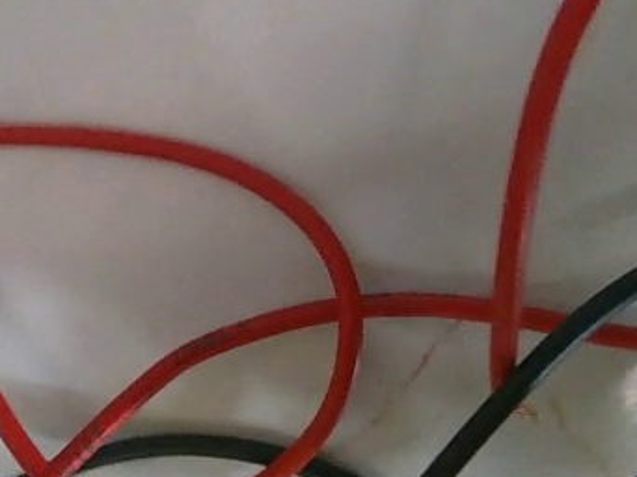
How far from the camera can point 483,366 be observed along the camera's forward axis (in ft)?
0.339

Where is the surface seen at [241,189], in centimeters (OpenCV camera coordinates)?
(-1.1, -0.7, 10.0)

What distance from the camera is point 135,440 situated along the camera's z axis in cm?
10.7

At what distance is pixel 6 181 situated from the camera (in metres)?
0.101

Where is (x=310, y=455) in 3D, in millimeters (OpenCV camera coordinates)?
(-1, 31, 105)

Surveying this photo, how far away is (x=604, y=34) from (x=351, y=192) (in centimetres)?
3.7

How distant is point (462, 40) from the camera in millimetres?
95

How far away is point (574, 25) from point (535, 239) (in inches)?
1.08

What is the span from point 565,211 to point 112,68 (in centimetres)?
6.3

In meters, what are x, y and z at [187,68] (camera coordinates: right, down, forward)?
(-0.018, -0.023, 0.097)

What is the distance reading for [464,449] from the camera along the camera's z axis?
0.097 m

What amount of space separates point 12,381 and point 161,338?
25mm

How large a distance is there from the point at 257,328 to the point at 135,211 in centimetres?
2.4

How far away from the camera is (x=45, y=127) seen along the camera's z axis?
98mm

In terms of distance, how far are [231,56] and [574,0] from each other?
1.70 inches

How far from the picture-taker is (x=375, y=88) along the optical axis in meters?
0.096

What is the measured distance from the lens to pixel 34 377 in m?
0.107

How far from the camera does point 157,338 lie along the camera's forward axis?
0.343ft
